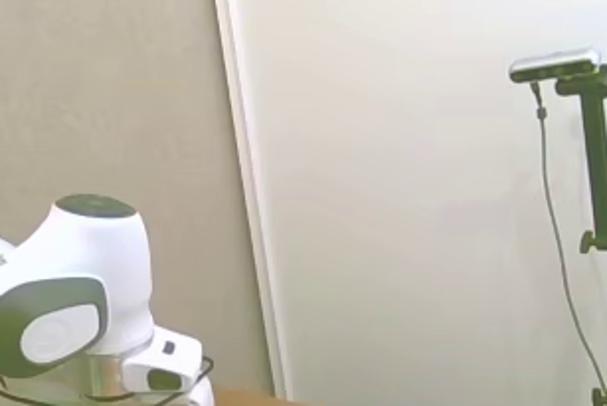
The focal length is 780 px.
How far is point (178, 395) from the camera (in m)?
0.734
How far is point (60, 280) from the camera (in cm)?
62.4
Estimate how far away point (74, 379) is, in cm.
71.5
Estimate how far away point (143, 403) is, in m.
0.752
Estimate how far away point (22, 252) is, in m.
0.629
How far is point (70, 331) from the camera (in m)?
0.630
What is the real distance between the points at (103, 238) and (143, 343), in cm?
11.5
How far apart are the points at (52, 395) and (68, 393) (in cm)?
1.6
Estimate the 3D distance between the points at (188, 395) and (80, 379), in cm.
10.0
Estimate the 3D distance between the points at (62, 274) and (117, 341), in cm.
9.3
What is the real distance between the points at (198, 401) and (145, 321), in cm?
9.2
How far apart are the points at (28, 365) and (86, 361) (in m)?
0.086
